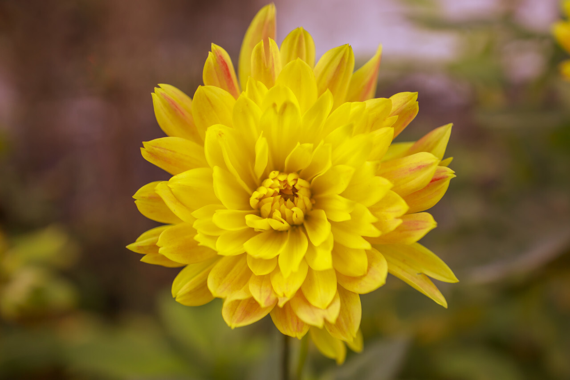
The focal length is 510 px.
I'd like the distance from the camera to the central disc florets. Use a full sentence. The z-distance from the camera to the central disc florets is 152 millimeters.
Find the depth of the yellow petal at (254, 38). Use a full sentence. The estimated depth of the yellow petal at (254, 38) from the camera is 145 millimeters.
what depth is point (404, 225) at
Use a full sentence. In this image, the depth of point (404, 225) is roughly 127 millimeters.
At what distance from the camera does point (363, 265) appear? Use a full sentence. Point (363, 265) sits 126 millimeters from the camera.
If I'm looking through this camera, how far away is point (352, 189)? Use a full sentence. Seen from the camera, point (352, 189) lies at a depth of 134 millimeters.
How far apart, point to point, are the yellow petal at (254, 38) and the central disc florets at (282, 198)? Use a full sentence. Between the yellow petal at (254, 38) and the central disc florets at (282, 198), the distance is 47 millimeters.
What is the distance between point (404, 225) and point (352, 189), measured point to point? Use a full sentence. Taking depth into account, point (404, 225) and point (352, 189) are 17 millimeters apart.
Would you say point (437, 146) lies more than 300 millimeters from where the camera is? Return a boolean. False
